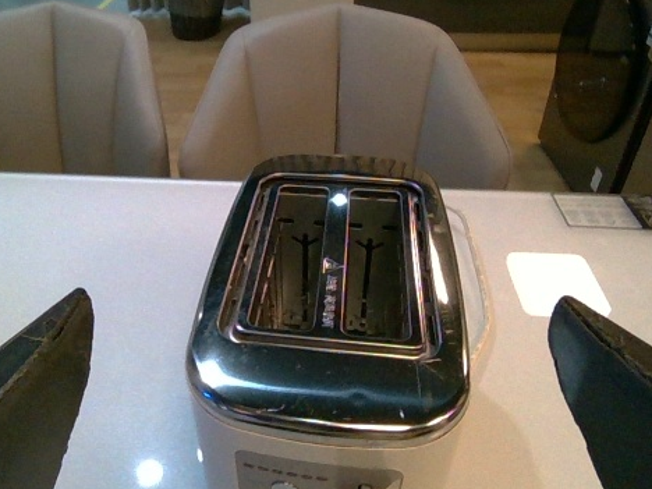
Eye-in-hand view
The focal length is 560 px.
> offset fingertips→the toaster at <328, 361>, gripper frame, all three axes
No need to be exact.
Right by 0.02 m, down by 0.15 m, forward by 0.12 m
